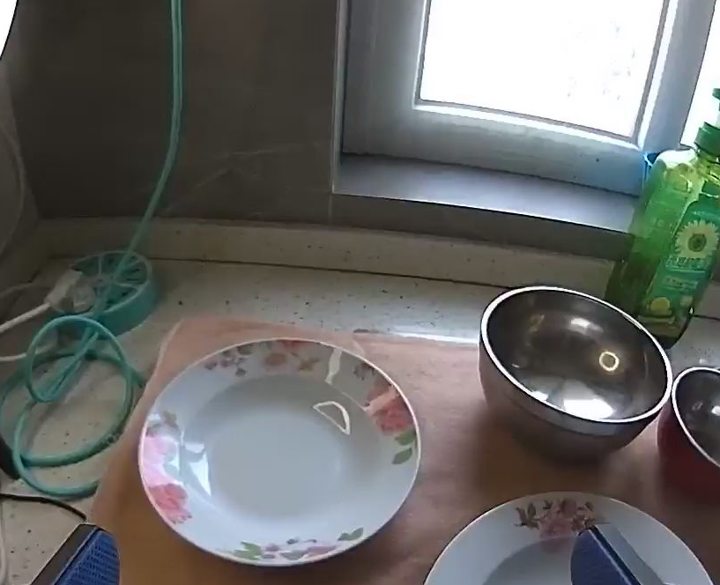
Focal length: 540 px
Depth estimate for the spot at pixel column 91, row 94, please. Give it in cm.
48.8 centimeters
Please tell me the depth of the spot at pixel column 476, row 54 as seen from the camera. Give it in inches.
23.5 inches
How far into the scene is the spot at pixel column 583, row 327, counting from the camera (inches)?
15.9 inches
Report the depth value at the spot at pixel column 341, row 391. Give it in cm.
37.7 centimeters
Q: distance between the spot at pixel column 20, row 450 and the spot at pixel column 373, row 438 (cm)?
29.0 centimeters
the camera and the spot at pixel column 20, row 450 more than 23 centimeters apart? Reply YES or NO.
YES
